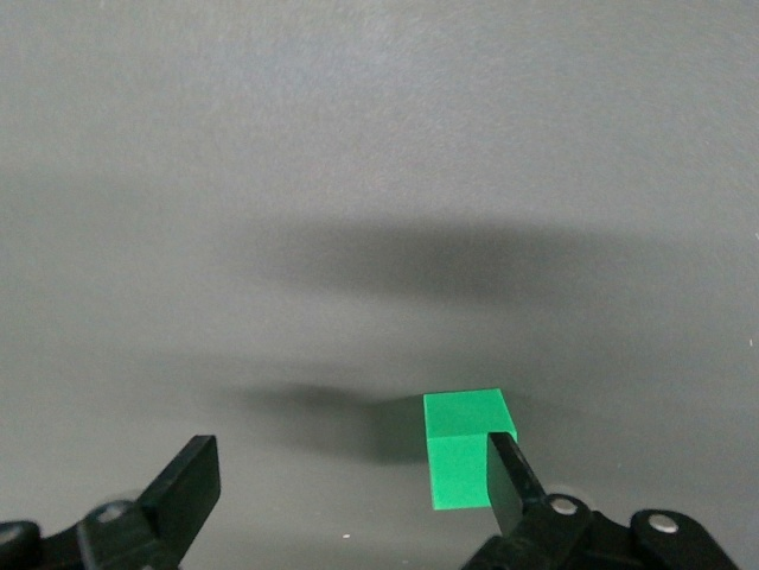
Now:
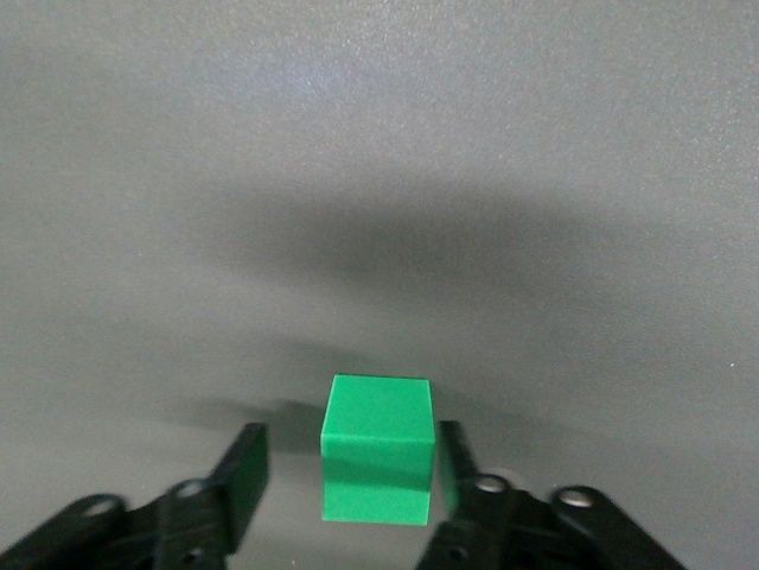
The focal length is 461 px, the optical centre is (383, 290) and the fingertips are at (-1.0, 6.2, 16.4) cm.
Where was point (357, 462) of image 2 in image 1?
[455, 457]
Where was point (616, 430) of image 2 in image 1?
[662, 410]
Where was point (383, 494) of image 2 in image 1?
[479, 482]
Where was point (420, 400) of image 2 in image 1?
[496, 405]
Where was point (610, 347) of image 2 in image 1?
[644, 342]
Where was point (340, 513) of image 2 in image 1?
[448, 502]
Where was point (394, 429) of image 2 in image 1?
[479, 428]
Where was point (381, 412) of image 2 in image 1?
[466, 417]
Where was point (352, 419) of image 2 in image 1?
[446, 425]
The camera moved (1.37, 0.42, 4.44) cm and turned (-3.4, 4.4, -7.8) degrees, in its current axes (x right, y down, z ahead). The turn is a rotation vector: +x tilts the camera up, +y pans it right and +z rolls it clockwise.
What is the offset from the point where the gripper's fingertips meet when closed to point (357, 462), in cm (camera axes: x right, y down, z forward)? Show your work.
Same point in image 1: (455, 457)
Lens distortion: small
With the camera's turn undone = (455, 457) rotated by (3.4, -4.4, 7.8) degrees = (397, 431)
Parallax in x = 397 - 357 = 40 px
Pixels from centre = 397 - 383 = 14 px
Depth = (focal length · move right - pixels from centre · move ahead) / parallax = (461 · 1.37 - 14 · 4.44) / 40 = (631.57 - 62.16) / 40 = 569.41 / 40 = 14.2 cm
Right of the camera = (x - centre x) · depth / focal length = (357 - 383) · 14.2 / 461 = -0.8 cm
Down from the camera = (y - centre y) · depth / focal length = (462 - 290) · 14.2 / 461 = 5.3 cm
From the fingertips = (right, down, depth) - fingertips = (-0.8, 5.3, 14.2) - (-1.0, 6.2, 16.4) = (0.2, -0.9, -2.2) cm
If I closed now, would that point be between the fingertips? maybe
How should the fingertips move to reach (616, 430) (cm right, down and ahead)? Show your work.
Same point in image 1: (662, 410)
Lens distortion: small, but the point shifts too little to triangulate reliably
Depth by eye ≈ 17.4 cm
Right of the camera = (x - centre x) · depth / focal length = (616 - 383) · 17.4 / 461 = 8.8 cm
Down from the camera = (y - centre y) · depth / focal length = (430 - 290) · 17.4 / 461 = 5.3 cm
From the fingertips = (right, down, depth) - fingertips = (8.8, 5.3, 17.4) - (-1.0, 6.2, 16.4) = (9.8, -0.9, 1.0) cm
If I closed now, would that point be between the fingertips? no
